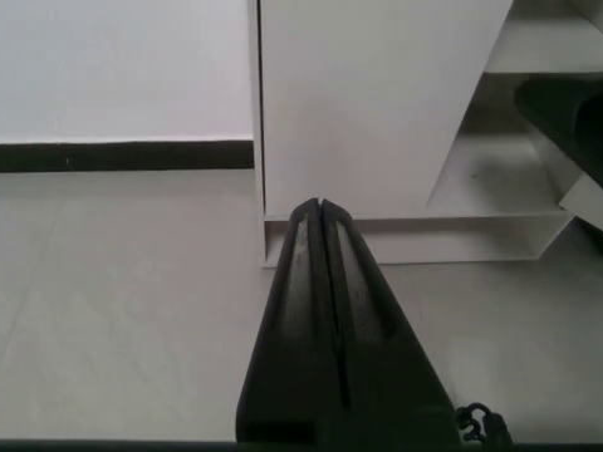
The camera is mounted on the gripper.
Operator: camera to the surface at 231,329 distance pls
Answer in a sentence.
Robot: Along the camera's viewing axis, the surface at 231,329 is 57.9 centimetres out.
Operator: Tell me the distance between the surface at 398,35 and the surface at 231,329. Answer in a sentence.
Robot: The distance from the surface at 398,35 to the surface at 231,329 is 42.4 centimetres.
Operator: Please report the distance between the lens and the surface at 243,355. Answer in a sentence.
Robot: Measured from the camera, the surface at 243,355 is 55.5 centimetres away.
